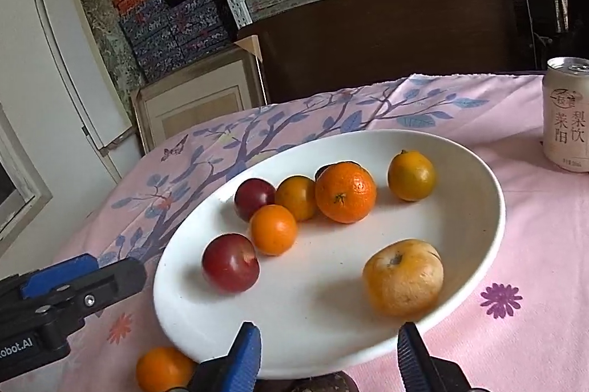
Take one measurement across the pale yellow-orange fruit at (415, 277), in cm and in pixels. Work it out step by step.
Actual span ≈ 4.0 cm
Endpoints: (367, 293), (443, 269)
Span in pixels = √((443 − 367)² + (293 − 269)²) = 80 px
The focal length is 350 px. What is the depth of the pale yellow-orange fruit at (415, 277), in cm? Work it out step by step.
Depth = focal length × actual span / span in pixels = 350 × 4.0 / 80 = 17.5 cm
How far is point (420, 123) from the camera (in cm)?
36.9
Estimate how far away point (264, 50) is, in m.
1.048
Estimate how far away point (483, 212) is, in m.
0.208
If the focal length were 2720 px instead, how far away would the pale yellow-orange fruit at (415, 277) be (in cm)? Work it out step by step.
Depth = focal length × actual span / span in pixels = 2720 × 4.0 / 80 = 136.0 cm
